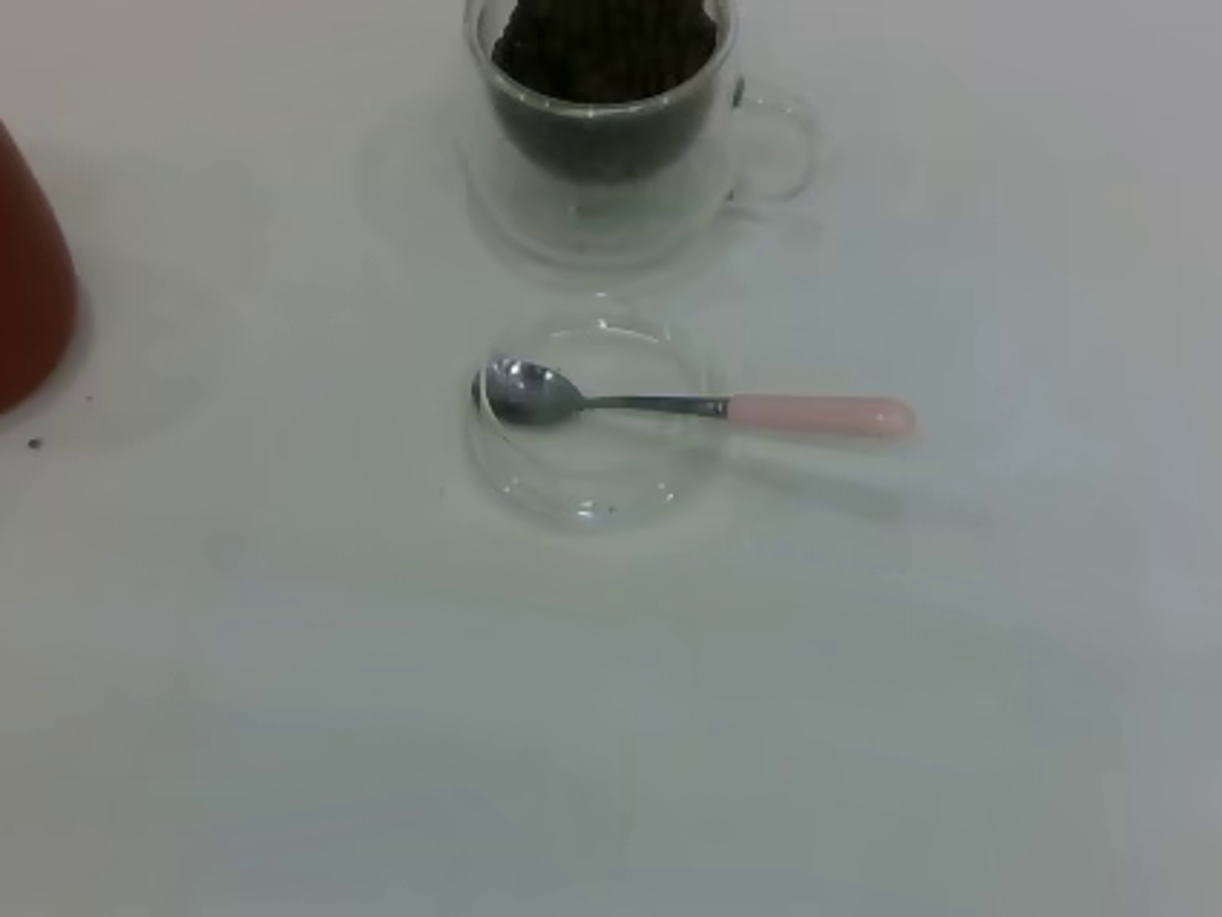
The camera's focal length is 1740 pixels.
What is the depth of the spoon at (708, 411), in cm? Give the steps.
Actual size ≈ 14.2 cm
Edges: (472, 386), (907, 433)
Size in pixels = √((907 - 472)² + (433 - 386)²) = 438 px
Distance from the camera = focal length × actual size / size in pixels = 1740 × 14.2 / 438 = 56.4 cm
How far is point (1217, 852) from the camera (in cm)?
49.8
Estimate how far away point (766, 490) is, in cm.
55.7
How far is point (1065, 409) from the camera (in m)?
0.571
